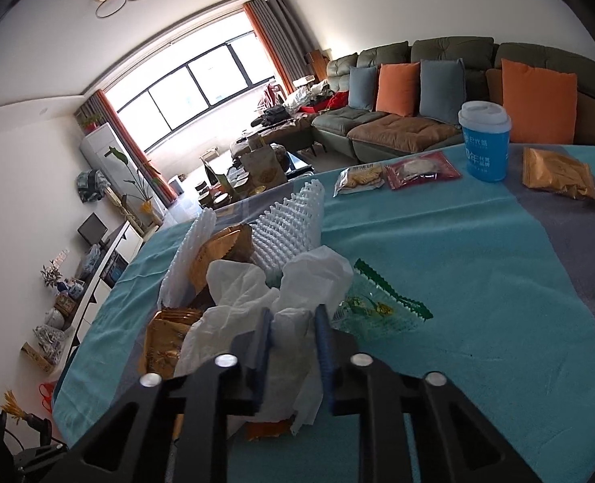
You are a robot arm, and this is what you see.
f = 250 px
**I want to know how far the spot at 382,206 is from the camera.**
23.8 centimeters.

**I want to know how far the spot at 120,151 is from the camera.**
260.1 centimeters.

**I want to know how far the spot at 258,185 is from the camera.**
107.2 centimeters.

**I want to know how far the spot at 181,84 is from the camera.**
372.4 centimeters.

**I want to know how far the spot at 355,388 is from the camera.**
6.5 centimeters.

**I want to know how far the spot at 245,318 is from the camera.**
11.3 centimeters.

